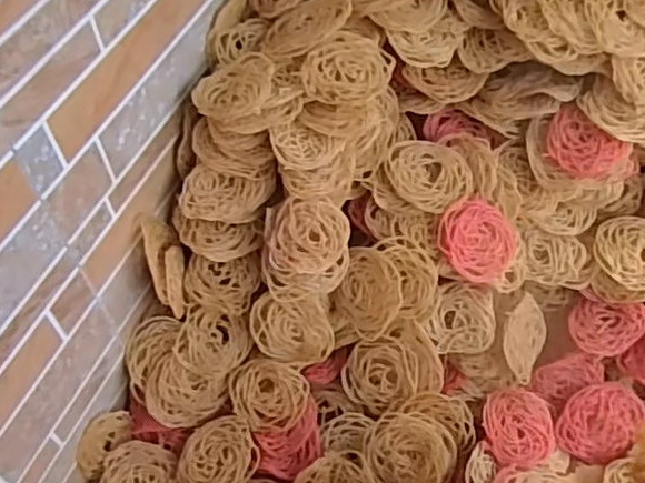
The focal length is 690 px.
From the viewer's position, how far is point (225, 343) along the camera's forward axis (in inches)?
20.89

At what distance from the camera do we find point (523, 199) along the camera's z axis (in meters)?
0.527

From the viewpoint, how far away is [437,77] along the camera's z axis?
536mm

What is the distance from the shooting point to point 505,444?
0.523m

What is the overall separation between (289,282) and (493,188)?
0.172 meters

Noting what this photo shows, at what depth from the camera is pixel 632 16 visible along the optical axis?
1.648 feet

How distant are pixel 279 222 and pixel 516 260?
0.192 meters

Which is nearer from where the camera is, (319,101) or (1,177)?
(1,177)

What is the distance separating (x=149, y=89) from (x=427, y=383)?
0.295m

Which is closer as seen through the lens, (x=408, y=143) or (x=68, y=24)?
(x=68, y=24)

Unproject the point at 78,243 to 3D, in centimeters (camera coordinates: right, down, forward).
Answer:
(-15.8, 0.1, 44.6)

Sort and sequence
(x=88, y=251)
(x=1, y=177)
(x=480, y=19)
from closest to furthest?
(x=1, y=177)
(x=88, y=251)
(x=480, y=19)

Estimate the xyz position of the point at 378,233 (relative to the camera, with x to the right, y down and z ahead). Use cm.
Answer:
(4.3, -0.6, 52.4)

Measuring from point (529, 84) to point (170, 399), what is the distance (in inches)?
14.63

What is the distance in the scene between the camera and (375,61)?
492 mm

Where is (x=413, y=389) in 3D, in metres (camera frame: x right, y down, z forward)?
(0.069, 0.113, 0.524)

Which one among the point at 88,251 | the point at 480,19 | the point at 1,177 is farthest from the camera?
the point at 480,19

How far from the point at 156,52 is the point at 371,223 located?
19.9 cm

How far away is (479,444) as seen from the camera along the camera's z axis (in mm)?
520

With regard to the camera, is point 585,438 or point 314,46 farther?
point 585,438

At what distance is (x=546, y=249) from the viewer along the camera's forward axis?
0.555 metres

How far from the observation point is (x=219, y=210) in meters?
0.509

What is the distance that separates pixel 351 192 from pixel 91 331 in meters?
0.216
